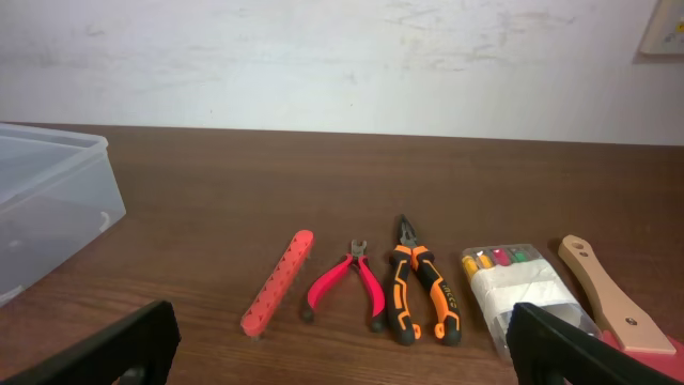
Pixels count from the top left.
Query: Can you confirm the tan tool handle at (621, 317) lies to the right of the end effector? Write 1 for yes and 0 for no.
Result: 1
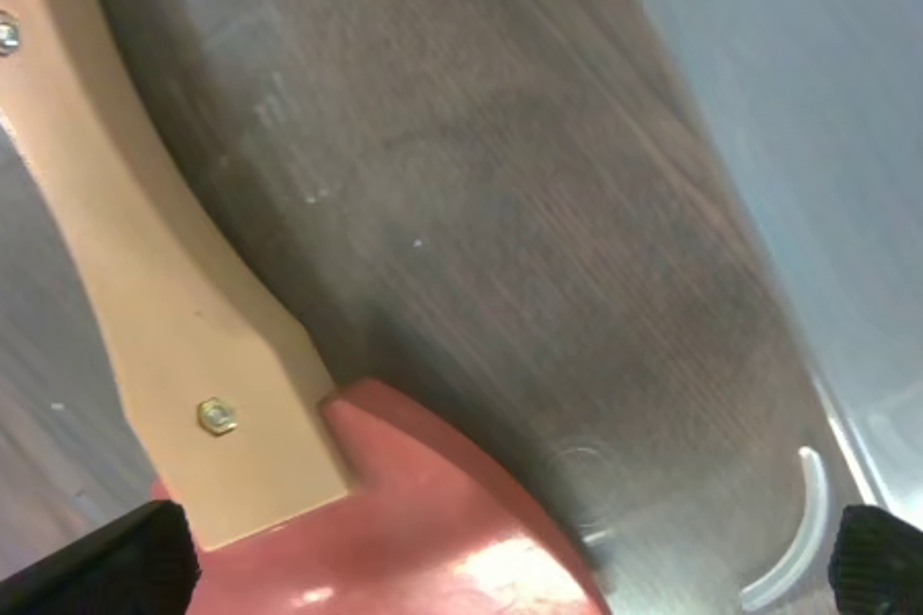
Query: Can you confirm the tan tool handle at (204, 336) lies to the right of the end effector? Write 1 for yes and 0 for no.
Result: 0
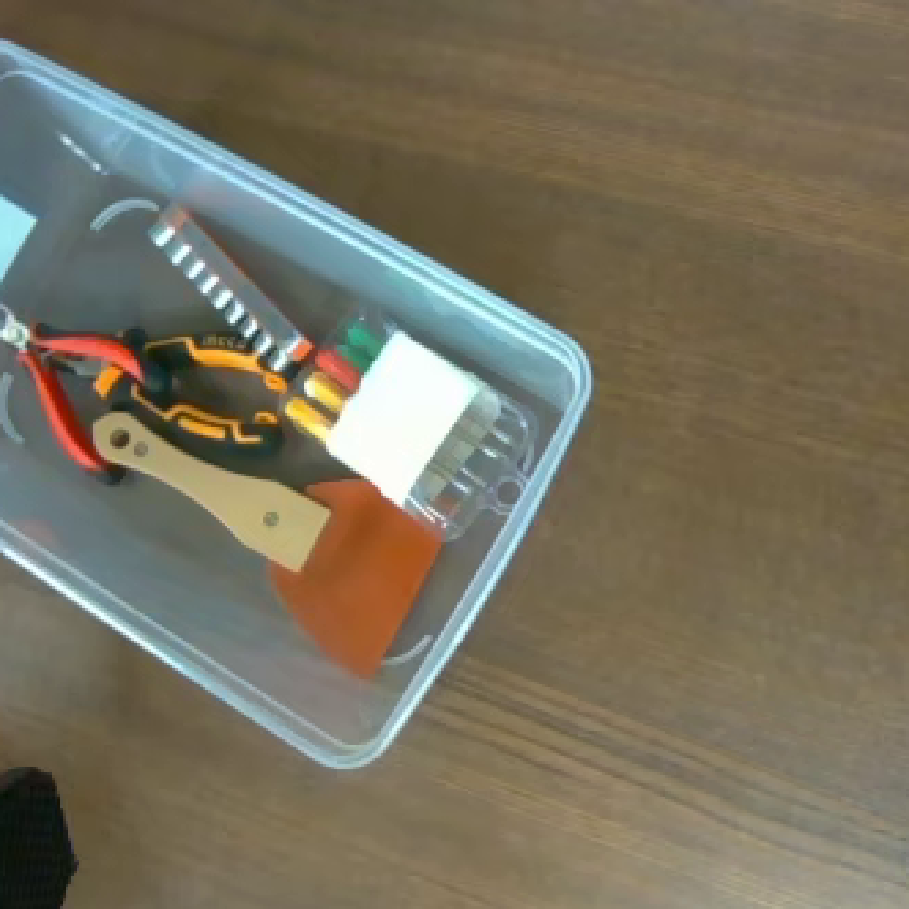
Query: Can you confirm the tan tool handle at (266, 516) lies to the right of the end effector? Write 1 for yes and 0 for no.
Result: 0
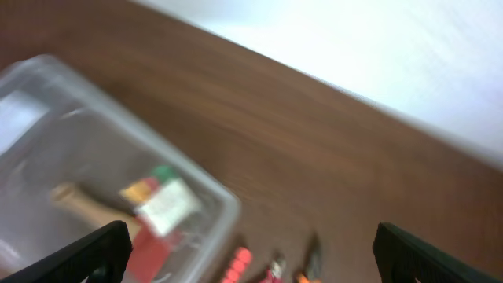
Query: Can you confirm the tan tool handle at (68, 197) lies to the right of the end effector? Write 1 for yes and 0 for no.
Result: 0
